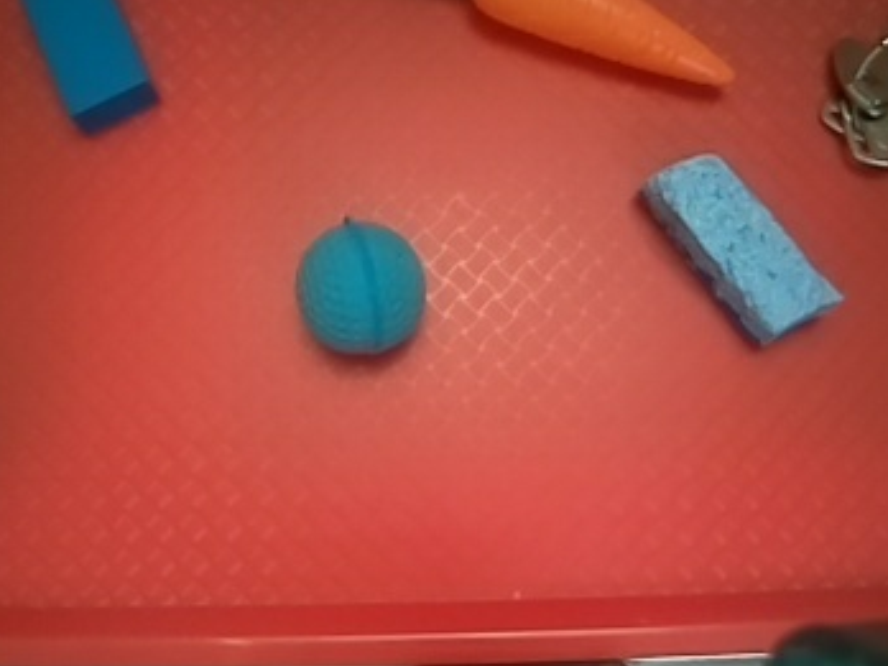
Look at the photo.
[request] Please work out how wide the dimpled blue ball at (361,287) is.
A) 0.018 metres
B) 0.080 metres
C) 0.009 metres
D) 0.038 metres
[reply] D
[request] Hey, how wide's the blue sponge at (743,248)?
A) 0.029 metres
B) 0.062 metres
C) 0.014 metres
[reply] A
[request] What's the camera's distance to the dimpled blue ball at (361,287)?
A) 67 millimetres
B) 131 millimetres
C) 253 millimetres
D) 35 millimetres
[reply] C
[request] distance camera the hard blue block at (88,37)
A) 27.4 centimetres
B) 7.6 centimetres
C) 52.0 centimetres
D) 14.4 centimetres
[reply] A
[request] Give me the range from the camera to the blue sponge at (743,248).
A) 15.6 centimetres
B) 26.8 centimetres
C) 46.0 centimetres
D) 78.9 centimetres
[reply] B
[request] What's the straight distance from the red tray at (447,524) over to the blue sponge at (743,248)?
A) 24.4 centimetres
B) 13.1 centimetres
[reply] B
